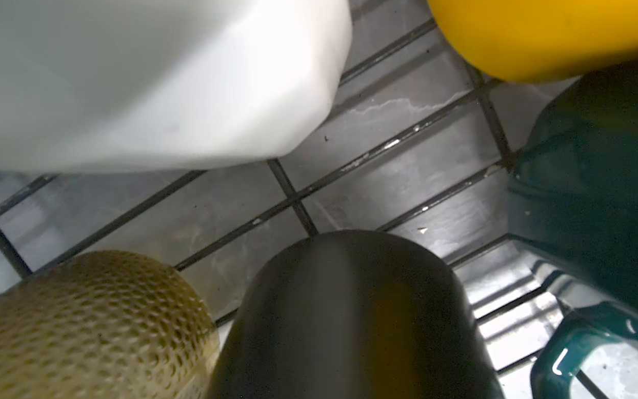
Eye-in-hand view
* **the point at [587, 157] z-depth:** 8.6 centimeters.
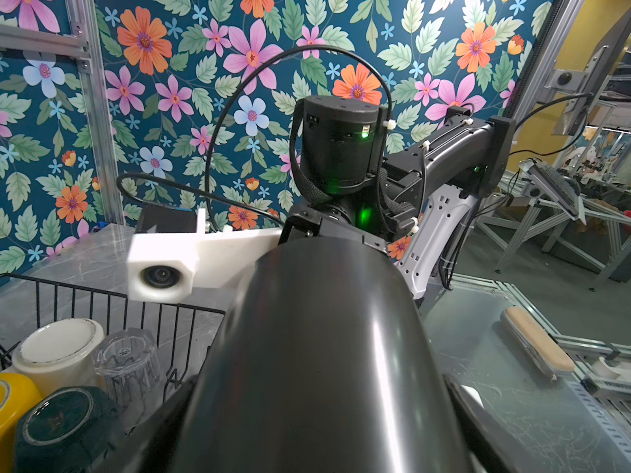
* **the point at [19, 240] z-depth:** 56.2 centimeters.
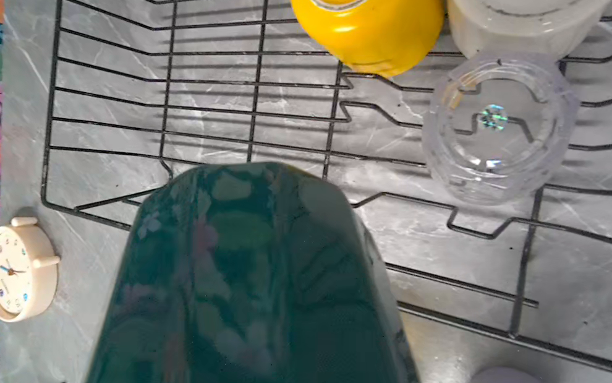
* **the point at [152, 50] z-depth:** 45.6 centimeters.
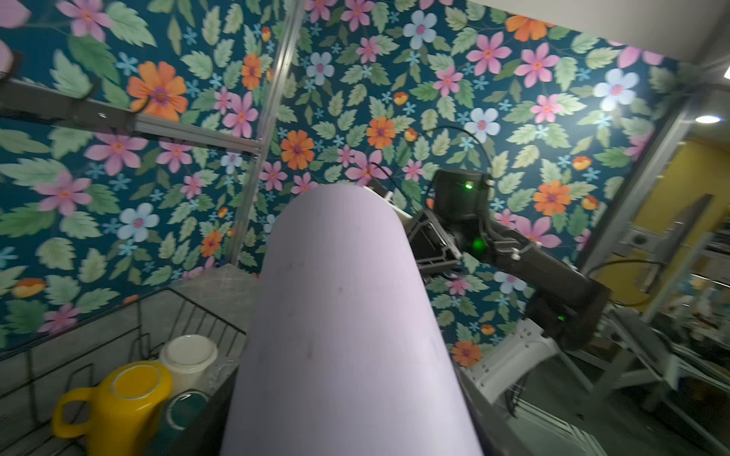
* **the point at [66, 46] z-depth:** 36.3 centimeters.
